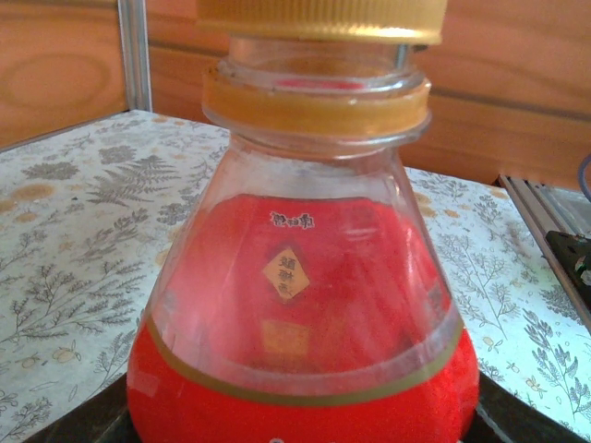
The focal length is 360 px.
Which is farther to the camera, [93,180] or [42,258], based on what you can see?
[93,180]

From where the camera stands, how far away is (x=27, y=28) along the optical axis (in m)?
0.524

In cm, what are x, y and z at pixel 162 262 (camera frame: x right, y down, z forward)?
(-12.2, 3.8, 32.8)

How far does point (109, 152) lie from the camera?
20.63 inches

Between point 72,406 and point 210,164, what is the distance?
375mm

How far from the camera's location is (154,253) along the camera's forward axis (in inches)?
13.31

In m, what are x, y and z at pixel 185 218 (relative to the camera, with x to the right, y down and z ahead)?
(-0.122, -0.003, 0.396)

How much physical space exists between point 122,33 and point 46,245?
54.1cm

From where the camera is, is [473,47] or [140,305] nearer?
[140,305]

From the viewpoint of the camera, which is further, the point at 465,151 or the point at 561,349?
the point at 465,151

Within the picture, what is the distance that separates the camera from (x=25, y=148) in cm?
49.9

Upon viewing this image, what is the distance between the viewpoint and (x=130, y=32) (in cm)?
69.1

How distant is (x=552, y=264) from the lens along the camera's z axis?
40.8 cm

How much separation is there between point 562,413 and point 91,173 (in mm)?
531

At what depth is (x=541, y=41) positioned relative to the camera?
0.544 meters

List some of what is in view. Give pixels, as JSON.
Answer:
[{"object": "orange cap", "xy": [320, 17]}, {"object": "red bottle", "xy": [305, 322]}]

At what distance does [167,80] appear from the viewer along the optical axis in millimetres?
735

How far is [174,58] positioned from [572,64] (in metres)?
0.689
